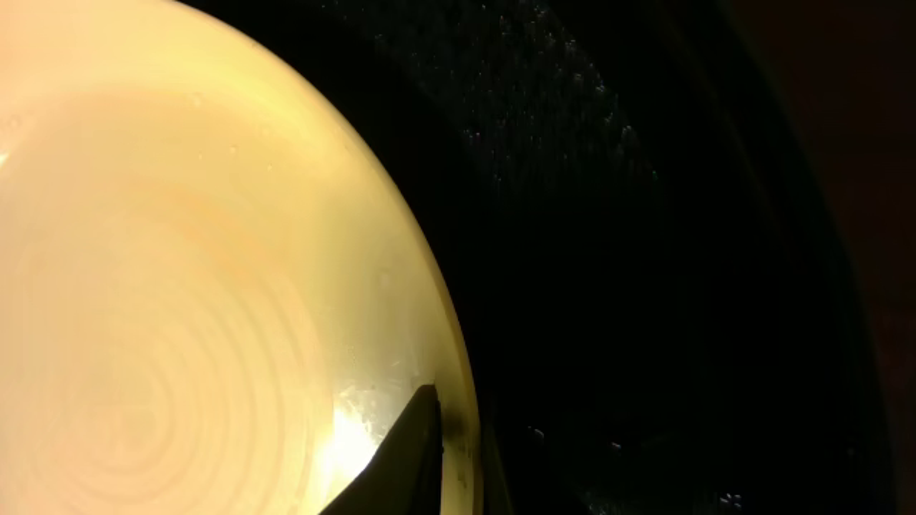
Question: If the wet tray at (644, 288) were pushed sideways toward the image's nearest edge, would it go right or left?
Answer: right

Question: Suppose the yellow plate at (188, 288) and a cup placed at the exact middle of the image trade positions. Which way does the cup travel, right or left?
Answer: left

